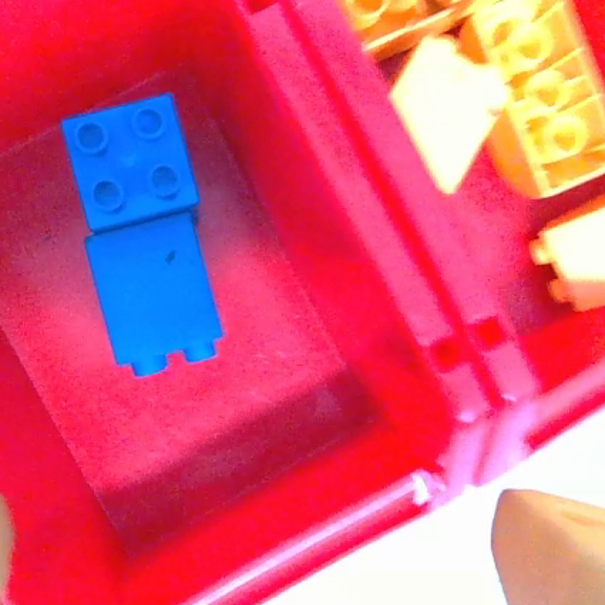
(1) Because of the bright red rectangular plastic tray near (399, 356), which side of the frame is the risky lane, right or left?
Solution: Right.
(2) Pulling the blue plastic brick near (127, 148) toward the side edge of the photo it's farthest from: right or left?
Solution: Right.
